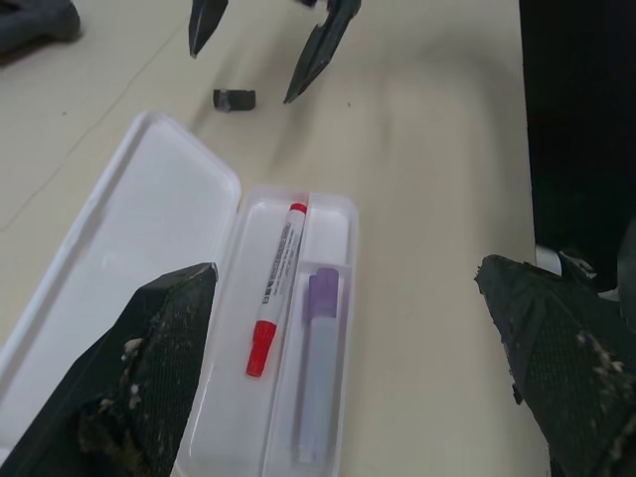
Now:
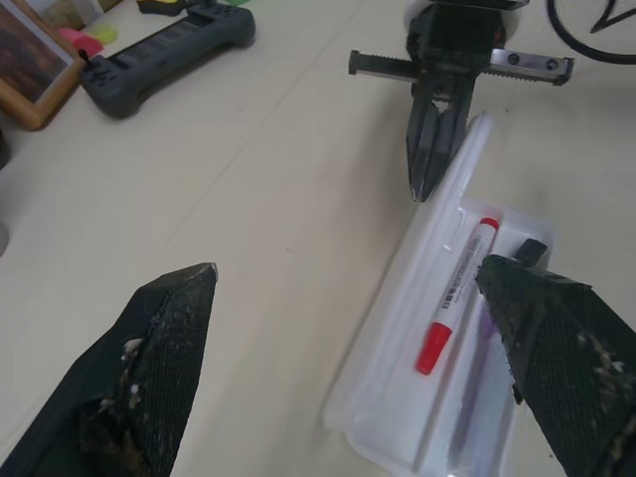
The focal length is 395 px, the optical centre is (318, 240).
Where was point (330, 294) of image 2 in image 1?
hidden
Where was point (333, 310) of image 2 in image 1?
hidden
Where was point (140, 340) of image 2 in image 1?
on the gripper
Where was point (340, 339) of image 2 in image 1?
hidden
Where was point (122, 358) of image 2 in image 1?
on the gripper
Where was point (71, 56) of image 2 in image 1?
out of view
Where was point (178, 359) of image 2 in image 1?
on the gripper
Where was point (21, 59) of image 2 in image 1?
out of view
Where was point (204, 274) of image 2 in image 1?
on the gripper
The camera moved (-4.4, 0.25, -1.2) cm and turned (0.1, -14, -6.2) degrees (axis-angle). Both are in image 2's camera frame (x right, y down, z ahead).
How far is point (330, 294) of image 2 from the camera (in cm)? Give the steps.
In image 1: hidden, so can't triangulate
Depth by eye ≈ 29.0 cm
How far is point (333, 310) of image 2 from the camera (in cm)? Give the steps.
In image 1: hidden, so can't triangulate
Depth by eye ≈ 28.3 cm
